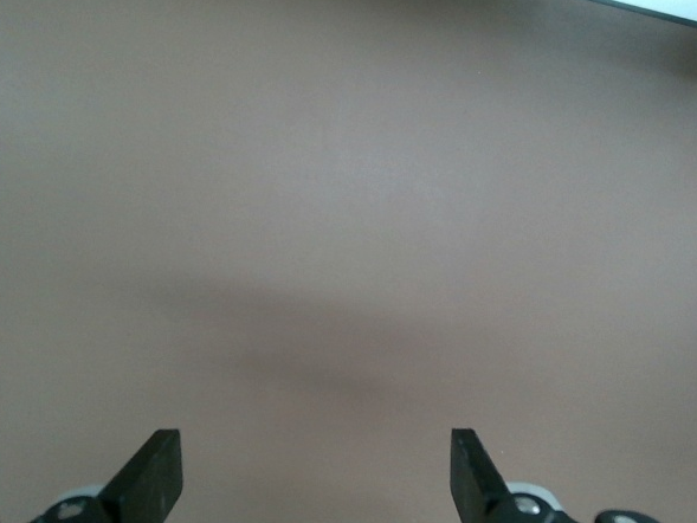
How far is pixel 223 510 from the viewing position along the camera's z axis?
1.799 feet

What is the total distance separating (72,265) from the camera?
0.525 m

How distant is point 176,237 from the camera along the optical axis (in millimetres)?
526

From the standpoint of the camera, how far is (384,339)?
0.540 m

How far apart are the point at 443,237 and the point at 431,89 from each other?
16.9cm

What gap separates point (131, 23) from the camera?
20.01 inches

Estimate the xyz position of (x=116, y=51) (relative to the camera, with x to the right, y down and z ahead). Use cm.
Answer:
(-26.0, -23.6, 51.0)

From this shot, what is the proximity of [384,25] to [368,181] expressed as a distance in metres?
0.176

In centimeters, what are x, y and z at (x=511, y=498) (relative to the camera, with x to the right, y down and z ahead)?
(3.9, 5.7, 10.8)

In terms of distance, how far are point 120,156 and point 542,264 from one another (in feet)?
1.653

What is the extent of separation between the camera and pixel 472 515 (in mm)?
122

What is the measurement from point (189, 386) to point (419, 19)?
49.9cm

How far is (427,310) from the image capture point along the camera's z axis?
53.9 cm

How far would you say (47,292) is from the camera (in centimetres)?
52.6

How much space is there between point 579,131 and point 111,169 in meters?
0.539

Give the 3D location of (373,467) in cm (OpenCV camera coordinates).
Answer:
(3.0, 24.9, 55.0)

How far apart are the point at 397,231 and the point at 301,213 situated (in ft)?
0.369

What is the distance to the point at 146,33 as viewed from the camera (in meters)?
0.509
